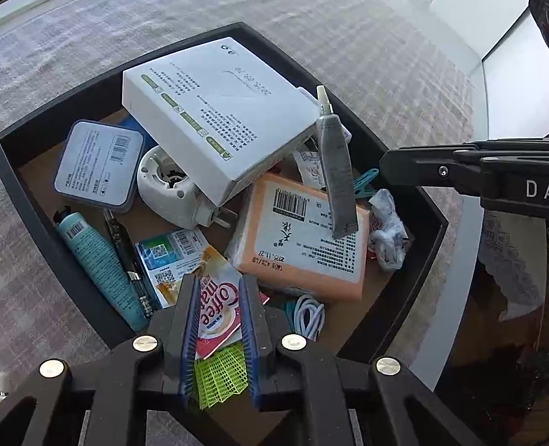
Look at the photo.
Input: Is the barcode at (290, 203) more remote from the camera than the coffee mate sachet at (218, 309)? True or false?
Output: true
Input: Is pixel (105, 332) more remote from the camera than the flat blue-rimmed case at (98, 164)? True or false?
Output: false
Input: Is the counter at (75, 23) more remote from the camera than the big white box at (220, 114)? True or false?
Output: true
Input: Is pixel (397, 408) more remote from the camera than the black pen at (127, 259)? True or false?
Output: false
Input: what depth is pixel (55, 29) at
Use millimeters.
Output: 265 mm
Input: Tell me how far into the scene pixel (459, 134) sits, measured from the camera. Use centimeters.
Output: 52.0 cm
